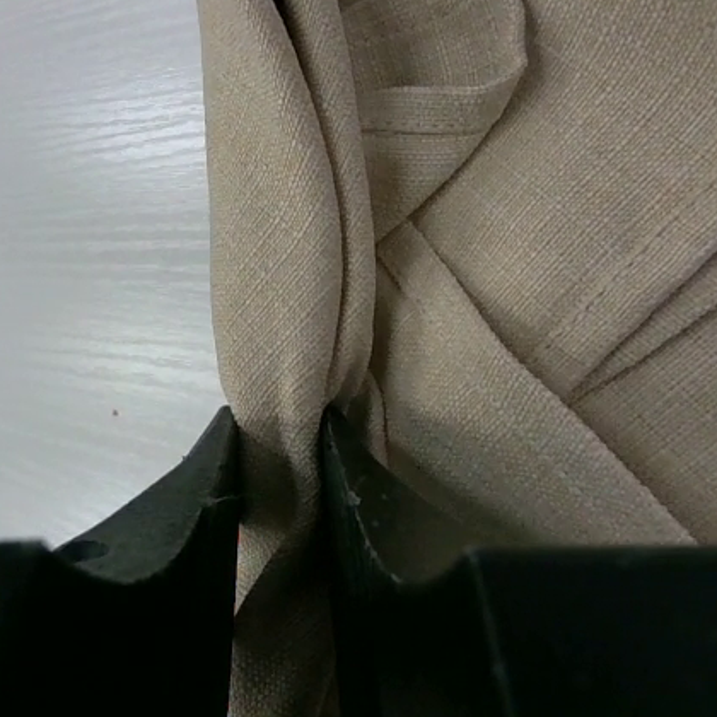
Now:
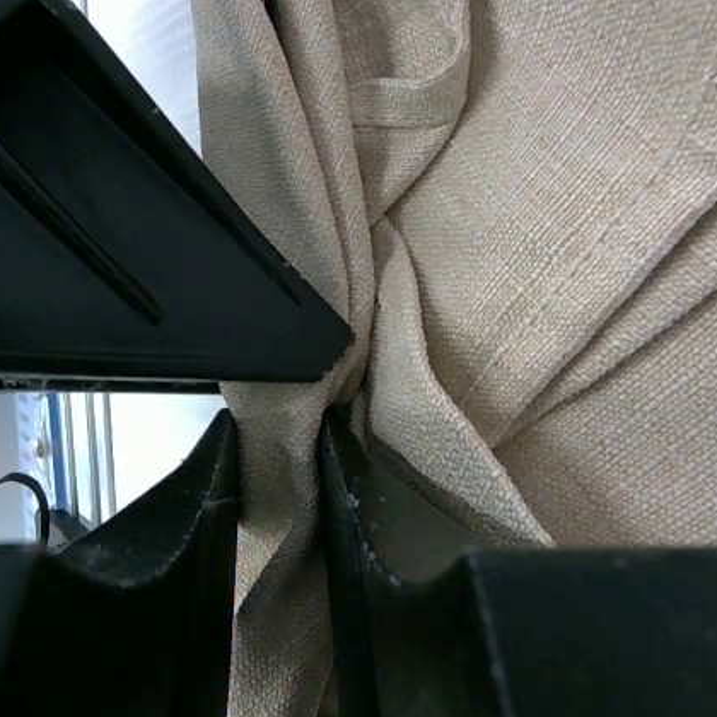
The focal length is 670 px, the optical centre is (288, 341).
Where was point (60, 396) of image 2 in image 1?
out of view
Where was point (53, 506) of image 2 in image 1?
out of view
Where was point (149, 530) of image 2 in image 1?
on the gripper
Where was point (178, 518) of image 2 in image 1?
on the gripper
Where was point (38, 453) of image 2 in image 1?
out of view
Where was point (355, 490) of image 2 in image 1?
on the gripper
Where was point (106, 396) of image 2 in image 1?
out of view
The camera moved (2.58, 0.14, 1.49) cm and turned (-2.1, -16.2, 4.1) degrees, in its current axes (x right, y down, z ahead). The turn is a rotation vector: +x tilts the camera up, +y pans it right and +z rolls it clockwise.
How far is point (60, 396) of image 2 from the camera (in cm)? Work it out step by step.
Match in image 1: out of view, so can't triangulate
Estimated depth ≈ 31.6 cm
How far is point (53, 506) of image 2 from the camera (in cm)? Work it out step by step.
Match in image 1: out of view, so can't triangulate
Estimated depth ≈ 33.2 cm
